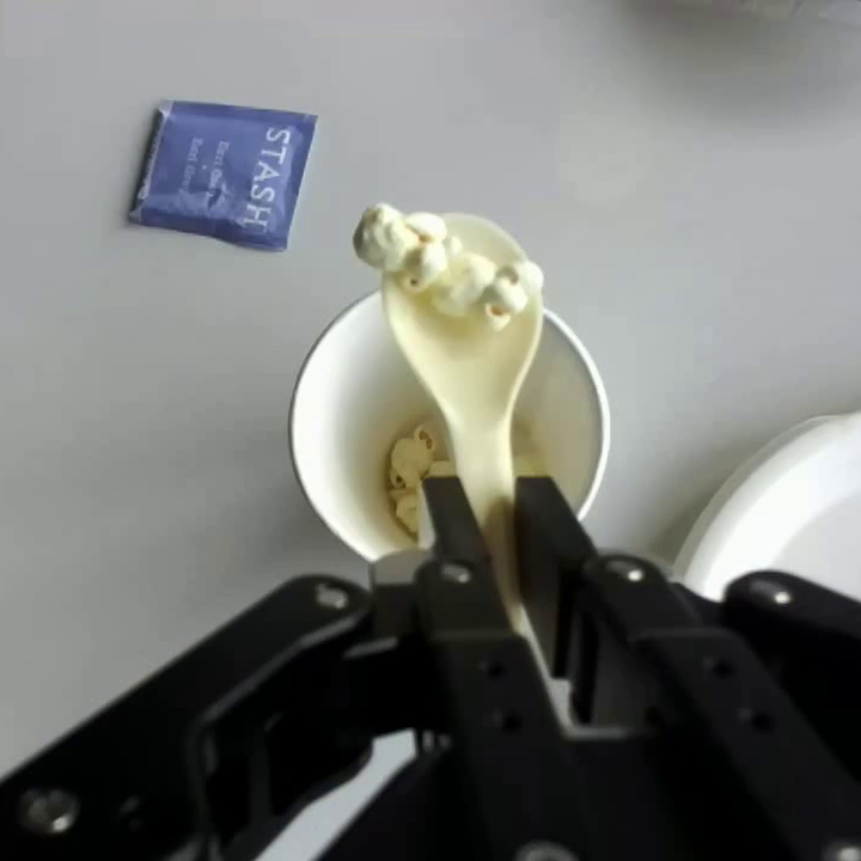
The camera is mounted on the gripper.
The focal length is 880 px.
Operator: How wide must the gripper open to fit around the blue tea sachet seen at (220, 183)? Say it as you would aloud.
Robot: seventy-four millimetres
Operator: What is the direct line distance between the cup seen at (359, 396) and the blue tea sachet seen at (220, 183)? Say it as you would aloud.
Robot: one hundred sixty-eight millimetres
